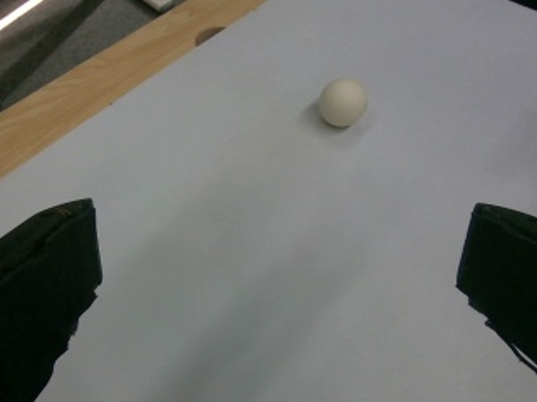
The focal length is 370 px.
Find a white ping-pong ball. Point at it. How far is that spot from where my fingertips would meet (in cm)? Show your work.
Where the fingertips would meet: pixel (276, 225), depth ≈ 11.4 cm
White ping-pong ball: pixel (343, 97), depth ≈ 29.5 cm
Ahead = object depth − fingertip depth = 29.5 − 11.4 = 18.1 cm
Right of the fingertips ≈ 7.0 cm
Down from the fingertips ≈ -9.2 cm
Total distance = √(ahead² + right² + down²) = √(18.1² + 7.0² + (-9.2)²) = 21.5 cm
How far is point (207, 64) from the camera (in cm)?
36.9
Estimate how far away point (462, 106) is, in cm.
33.6
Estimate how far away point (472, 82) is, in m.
0.35
